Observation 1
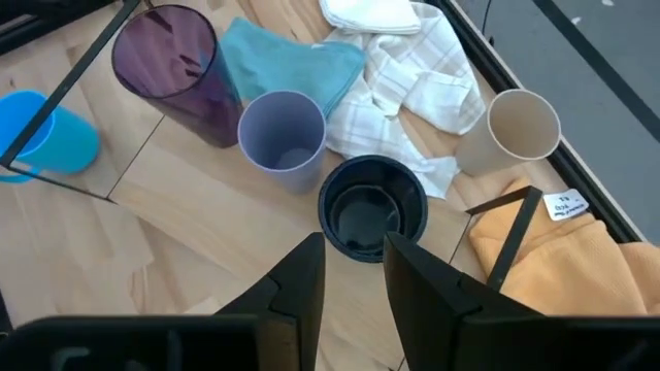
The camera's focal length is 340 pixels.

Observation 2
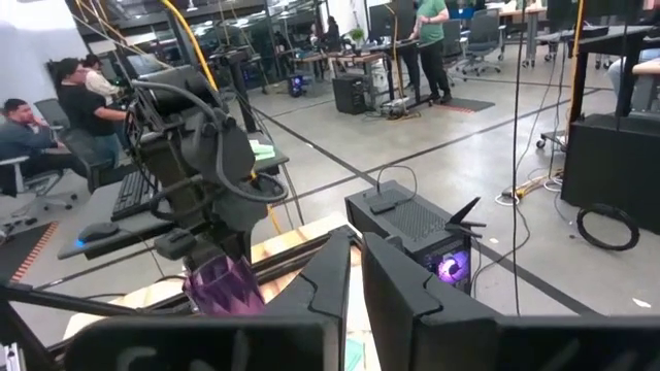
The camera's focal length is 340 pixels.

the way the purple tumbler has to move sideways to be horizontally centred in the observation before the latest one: right.
